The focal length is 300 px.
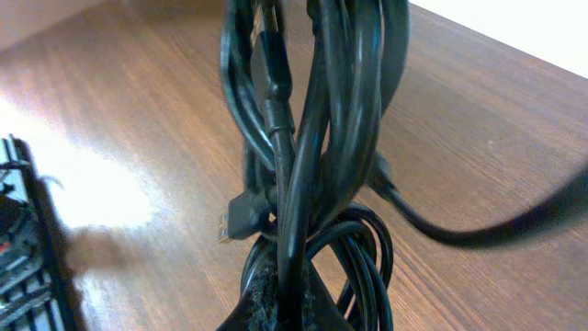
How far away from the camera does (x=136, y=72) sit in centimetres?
59.4

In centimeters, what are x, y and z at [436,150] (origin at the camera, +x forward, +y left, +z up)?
(41.0, -20.0, 1.9)

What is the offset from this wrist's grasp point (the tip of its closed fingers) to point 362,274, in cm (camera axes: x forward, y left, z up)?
(4.0, -3.2, -1.5)

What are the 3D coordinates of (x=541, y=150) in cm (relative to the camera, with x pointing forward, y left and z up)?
(38.9, -33.0, 1.8)

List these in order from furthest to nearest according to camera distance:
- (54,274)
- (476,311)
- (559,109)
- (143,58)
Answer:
(143,58) > (559,109) > (54,274) > (476,311)

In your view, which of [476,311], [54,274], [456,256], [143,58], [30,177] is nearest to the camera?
[476,311]

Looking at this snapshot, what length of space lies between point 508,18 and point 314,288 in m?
0.595

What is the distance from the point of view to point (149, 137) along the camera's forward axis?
1.616 ft

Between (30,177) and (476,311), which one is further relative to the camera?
(30,177)

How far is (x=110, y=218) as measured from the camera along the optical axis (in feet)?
1.376

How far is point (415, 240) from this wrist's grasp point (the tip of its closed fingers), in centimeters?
29.9

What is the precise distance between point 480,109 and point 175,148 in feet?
1.535

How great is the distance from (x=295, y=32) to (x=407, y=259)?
470mm

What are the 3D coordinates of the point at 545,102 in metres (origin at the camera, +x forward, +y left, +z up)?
(0.429, -0.368, 0.089)

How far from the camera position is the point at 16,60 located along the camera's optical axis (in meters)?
0.676

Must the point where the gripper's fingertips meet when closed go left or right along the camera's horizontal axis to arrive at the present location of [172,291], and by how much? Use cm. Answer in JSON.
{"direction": "left", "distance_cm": 14.2}

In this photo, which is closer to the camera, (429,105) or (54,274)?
(54,274)

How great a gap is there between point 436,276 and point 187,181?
34.4 centimetres

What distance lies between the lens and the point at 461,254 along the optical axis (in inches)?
13.15

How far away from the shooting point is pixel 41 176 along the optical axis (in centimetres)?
48.0

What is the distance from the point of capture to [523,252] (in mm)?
327

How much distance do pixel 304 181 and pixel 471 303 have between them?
317mm

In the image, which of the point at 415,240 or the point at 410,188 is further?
the point at 410,188

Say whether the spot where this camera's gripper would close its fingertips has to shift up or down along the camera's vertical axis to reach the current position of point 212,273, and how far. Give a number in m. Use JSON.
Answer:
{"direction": "down", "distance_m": 0.097}

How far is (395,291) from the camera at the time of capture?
323 millimetres

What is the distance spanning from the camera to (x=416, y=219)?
1.183 feet

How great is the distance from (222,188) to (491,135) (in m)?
0.382
